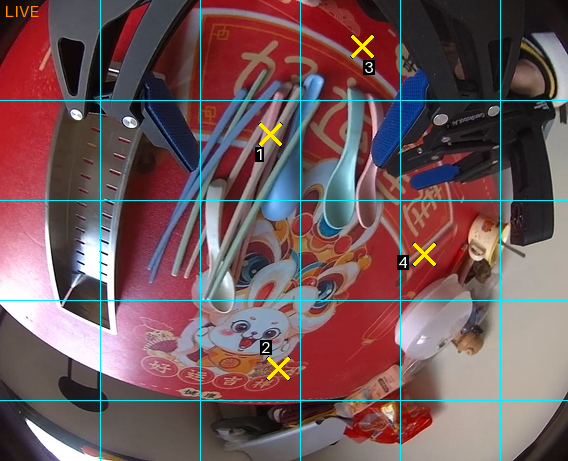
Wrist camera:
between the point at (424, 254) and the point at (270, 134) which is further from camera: The point at (424, 254)
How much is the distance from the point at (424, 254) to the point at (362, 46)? 13.6 inches
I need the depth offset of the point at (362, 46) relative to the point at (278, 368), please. -7.8 inches
